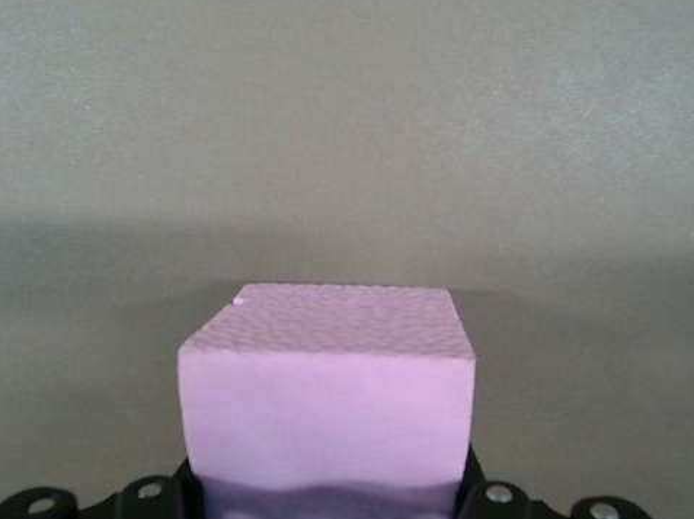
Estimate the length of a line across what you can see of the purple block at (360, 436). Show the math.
Real size ≈ 6.1 cm
Edge pixels: (185, 436), (469, 436)
Size in pixels = 469 - 185 = 284 px
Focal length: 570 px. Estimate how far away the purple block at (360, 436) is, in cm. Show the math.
Distance from the camera = focal length · real size / size in pixels = 570 · 6.1 / 284 = 12.2 cm
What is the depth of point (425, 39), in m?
0.186
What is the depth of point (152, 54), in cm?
18.5
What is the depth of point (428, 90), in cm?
18.8
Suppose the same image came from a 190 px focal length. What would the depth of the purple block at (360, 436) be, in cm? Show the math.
Distance from the camera = focal length · real size / size in pixels = 190 · 6.1 / 284 = 4.1 cm
